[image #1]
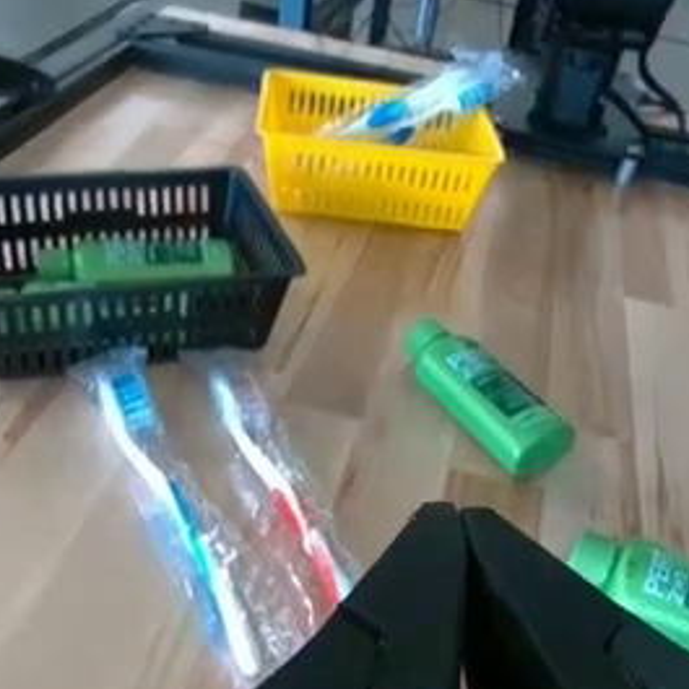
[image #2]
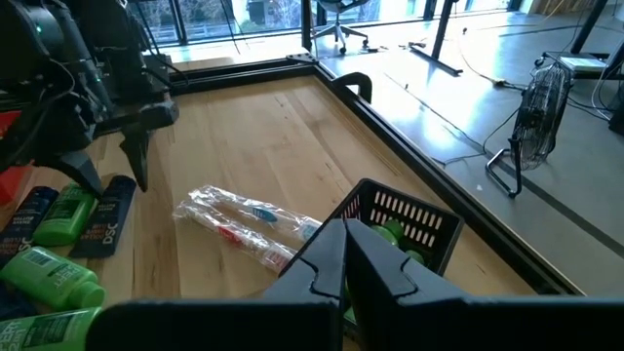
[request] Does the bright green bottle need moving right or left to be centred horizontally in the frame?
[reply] right
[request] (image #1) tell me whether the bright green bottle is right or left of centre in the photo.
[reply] right
